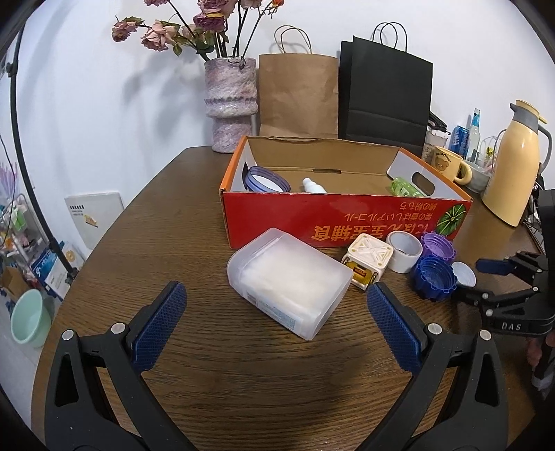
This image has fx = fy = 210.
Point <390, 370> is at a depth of 0.11 m.
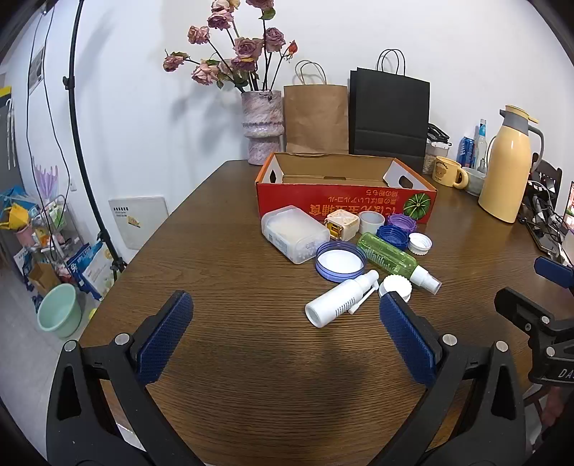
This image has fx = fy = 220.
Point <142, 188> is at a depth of 0.87 m.
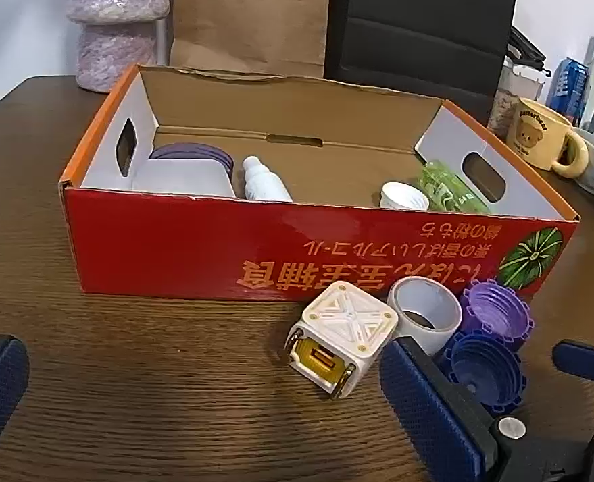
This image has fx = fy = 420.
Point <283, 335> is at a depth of 0.22 m.
